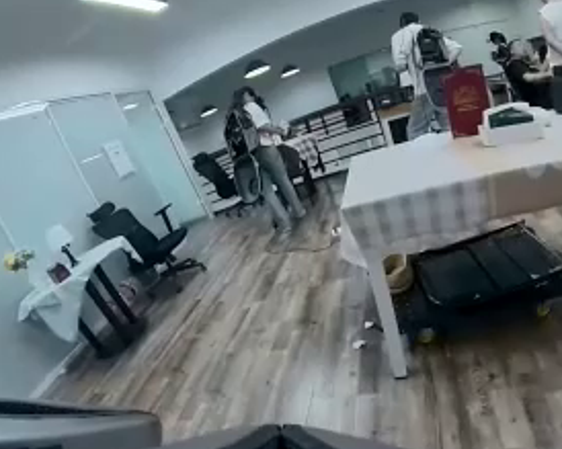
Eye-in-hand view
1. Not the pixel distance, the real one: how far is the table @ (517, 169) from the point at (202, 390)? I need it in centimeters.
163.8 cm
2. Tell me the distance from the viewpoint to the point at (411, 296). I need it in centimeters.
129.5 cm
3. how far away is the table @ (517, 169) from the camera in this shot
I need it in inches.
27.8 in
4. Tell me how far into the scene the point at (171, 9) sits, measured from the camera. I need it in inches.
159.0 in
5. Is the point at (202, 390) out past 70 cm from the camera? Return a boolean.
true
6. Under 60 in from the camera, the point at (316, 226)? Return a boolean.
false
